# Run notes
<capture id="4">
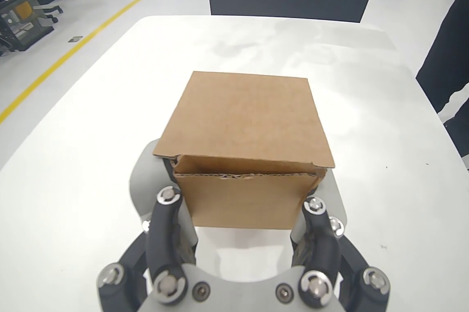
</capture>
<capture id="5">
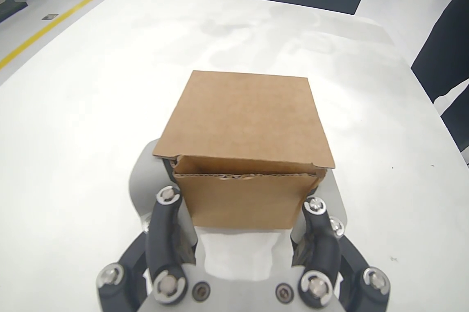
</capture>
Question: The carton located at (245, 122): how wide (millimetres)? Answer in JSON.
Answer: {"result_mm": 84}

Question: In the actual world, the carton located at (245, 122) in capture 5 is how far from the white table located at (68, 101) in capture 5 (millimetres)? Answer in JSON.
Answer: {"result_mm": 243}

